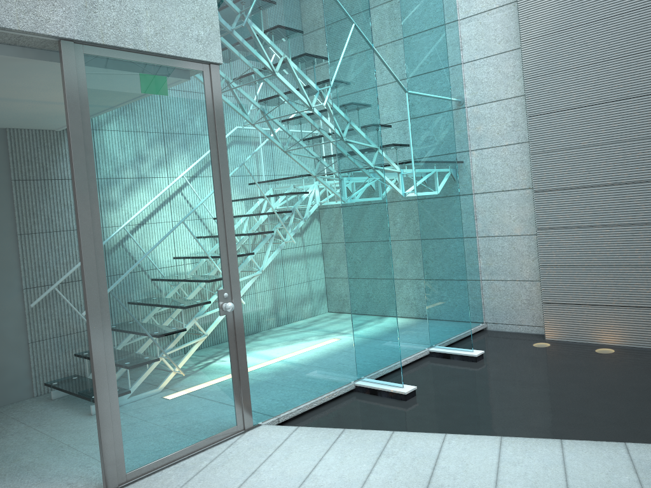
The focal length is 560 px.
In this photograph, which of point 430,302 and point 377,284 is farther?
point 430,302

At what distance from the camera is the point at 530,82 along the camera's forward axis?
15.2ft

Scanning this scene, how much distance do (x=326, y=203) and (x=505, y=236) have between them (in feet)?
6.93

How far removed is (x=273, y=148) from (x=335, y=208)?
25.5 inches

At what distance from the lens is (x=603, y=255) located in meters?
4.36

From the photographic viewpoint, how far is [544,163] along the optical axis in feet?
15.1

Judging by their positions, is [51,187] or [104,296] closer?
[104,296]

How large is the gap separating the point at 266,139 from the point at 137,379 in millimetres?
1523

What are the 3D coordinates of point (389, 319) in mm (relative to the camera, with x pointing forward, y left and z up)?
(3651, -414, -615)

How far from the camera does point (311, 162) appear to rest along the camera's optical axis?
3.65 m

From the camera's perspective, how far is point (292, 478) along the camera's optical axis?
8.26 feet

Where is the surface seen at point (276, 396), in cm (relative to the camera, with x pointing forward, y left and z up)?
(333, 29, -102)

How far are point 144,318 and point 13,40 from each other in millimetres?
1375

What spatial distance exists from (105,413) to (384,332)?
5.88ft

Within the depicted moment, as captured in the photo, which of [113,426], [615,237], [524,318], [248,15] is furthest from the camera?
[524,318]

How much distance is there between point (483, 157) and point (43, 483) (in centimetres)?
415

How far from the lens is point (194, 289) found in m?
2.95

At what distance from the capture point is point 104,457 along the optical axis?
254cm

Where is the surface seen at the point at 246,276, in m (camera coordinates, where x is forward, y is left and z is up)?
(3.21, 0.45, -0.29)

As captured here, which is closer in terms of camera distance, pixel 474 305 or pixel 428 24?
pixel 428 24

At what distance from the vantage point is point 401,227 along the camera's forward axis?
4.36 m

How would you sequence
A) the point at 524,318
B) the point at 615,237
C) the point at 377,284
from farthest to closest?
the point at 524,318
the point at 615,237
the point at 377,284

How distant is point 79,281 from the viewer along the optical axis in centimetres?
447
